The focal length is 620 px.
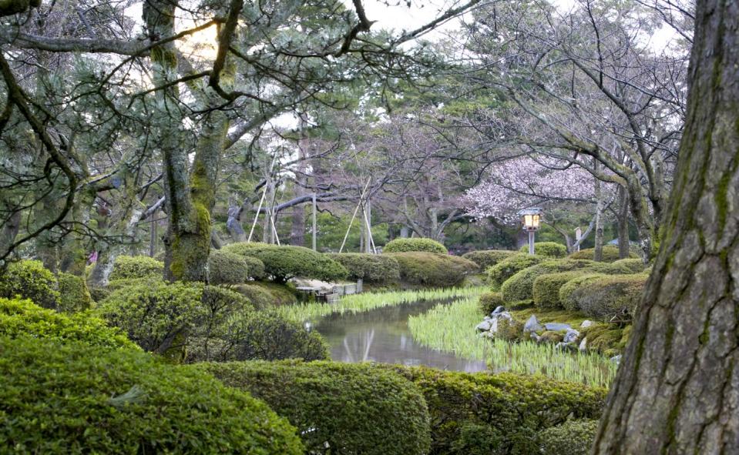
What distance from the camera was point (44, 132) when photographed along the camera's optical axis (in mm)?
2561

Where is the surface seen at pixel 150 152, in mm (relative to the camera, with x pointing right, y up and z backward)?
(-1177, 402, -3307)

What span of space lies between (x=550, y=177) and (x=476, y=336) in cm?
1088

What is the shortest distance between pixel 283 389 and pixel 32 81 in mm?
6777

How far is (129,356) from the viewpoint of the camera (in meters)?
2.13

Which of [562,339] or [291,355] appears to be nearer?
[291,355]

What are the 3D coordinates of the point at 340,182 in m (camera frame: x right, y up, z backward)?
(-0.93, 1.42, -19.52)

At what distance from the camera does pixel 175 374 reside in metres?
1.99

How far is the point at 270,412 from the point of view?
2.03m

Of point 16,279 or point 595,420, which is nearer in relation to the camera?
point 595,420

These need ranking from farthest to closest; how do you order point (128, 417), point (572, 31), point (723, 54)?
point (572, 31)
point (128, 417)
point (723, 54)

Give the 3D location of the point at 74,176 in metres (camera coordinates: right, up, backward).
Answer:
(-1.31, 0.23, -2.73)

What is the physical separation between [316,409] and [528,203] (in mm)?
13876

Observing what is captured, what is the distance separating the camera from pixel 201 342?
551 cm

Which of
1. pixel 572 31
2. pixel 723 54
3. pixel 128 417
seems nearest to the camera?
pixel 723 54

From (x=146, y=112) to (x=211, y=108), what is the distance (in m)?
0.30

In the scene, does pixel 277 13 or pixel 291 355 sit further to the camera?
pixel 291 355

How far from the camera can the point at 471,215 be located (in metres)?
24.2

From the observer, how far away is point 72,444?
1521 mm

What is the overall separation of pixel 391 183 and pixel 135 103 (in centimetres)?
1697

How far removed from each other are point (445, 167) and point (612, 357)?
587 inches

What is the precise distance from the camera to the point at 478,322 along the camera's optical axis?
10.1m

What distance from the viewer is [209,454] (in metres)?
1.67
